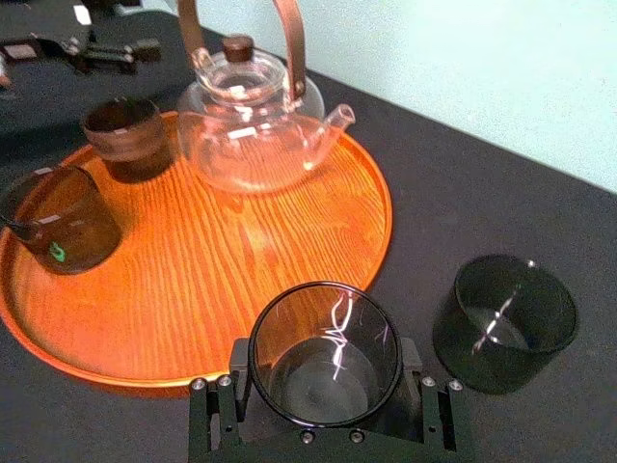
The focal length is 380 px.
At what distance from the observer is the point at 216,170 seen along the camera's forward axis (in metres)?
0.335

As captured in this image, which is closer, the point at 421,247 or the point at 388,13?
the point at 421,247

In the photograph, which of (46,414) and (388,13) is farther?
(388,13)

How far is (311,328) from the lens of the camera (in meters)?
0.200

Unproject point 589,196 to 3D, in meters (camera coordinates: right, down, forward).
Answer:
(0.259, -0.038, 0.349)

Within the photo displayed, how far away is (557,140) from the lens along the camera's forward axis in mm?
374

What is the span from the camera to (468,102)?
0.421m

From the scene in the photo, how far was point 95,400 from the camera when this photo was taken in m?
0.236

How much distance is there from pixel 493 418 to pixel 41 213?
14.30 inches

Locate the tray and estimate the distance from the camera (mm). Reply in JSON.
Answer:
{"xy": [241, 279], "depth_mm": 292}

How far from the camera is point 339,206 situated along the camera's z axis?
1.132 feet

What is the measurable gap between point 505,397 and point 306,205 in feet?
0.697

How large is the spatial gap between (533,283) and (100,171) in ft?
1.328

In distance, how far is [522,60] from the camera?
0.360 meters

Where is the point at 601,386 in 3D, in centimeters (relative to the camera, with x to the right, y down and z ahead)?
(17.9, 9.2, 23.2)

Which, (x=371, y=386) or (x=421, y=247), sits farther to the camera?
(x=421, y=247)

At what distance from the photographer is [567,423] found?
0.218 metres

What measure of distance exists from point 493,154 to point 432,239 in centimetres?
14.9
